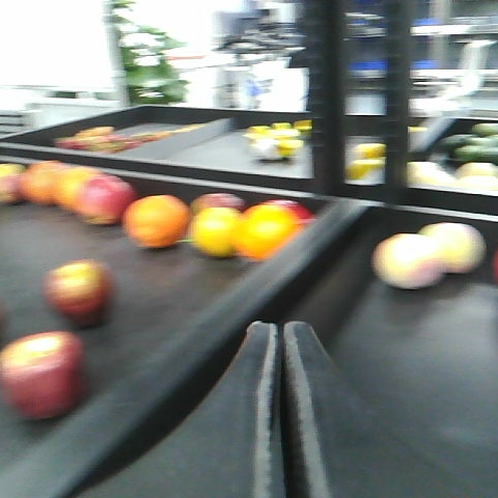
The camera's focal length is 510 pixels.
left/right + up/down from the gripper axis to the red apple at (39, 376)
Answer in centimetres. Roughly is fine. left 21, down 22
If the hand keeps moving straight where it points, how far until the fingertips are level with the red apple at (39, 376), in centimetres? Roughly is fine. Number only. 30
